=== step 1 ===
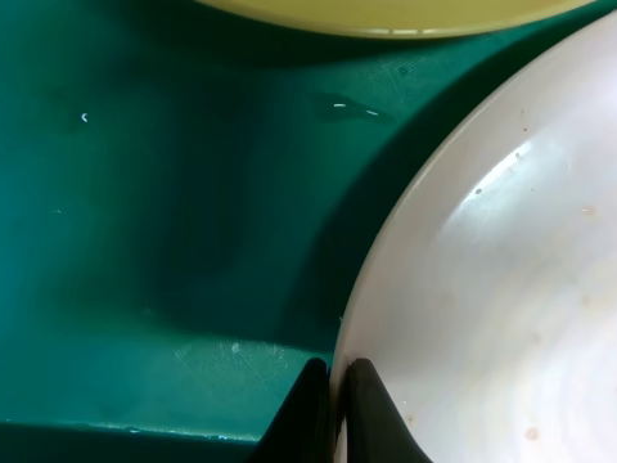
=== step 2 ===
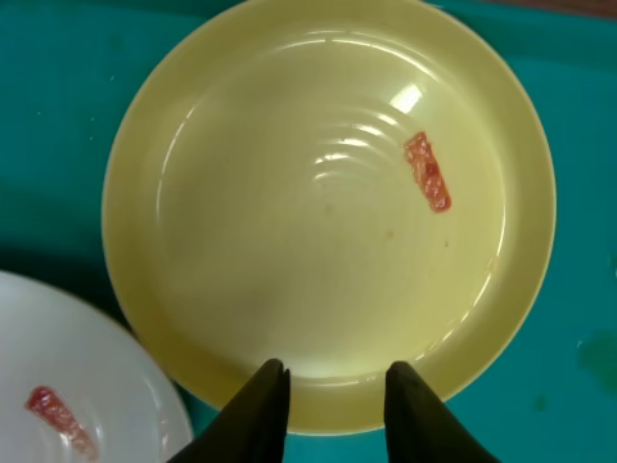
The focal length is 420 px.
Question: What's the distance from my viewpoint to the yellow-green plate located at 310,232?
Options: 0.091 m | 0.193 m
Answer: 0.193 m

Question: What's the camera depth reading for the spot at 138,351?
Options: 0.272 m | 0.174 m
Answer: 0.174 m

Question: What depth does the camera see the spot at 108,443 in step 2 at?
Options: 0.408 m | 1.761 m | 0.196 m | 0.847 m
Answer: 0.196 m

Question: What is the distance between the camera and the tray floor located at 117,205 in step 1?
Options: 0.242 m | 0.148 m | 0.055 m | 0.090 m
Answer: 0.090 m

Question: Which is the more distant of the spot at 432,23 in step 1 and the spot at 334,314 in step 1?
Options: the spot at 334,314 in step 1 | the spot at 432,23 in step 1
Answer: the spot at 334,314 in step 1

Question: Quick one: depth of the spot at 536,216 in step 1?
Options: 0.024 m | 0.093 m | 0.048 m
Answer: 0.093 m

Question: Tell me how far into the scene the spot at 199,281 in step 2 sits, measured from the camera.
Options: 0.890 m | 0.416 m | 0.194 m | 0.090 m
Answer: 0.194 m

